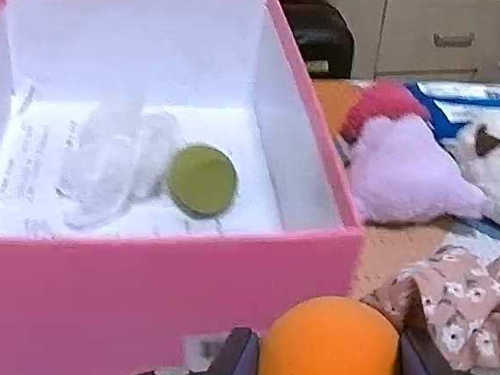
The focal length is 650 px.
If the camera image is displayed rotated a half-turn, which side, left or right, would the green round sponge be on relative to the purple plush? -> Right.
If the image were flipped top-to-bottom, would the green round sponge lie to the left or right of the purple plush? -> Left.
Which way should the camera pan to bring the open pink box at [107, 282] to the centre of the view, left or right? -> Left.
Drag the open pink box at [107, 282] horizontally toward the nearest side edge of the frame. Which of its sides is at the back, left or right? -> Right.
